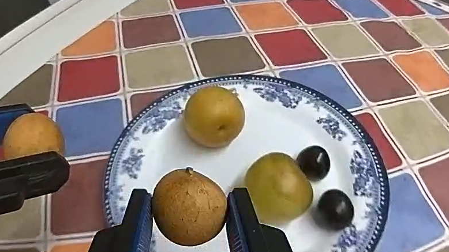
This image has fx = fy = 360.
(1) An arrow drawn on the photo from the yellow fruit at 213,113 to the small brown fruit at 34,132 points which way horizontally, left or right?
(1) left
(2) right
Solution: 1
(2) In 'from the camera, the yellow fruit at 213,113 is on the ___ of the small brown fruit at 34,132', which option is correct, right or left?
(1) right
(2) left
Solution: 1
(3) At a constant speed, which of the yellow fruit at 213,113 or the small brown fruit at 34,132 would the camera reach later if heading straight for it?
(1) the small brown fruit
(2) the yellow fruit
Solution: 2
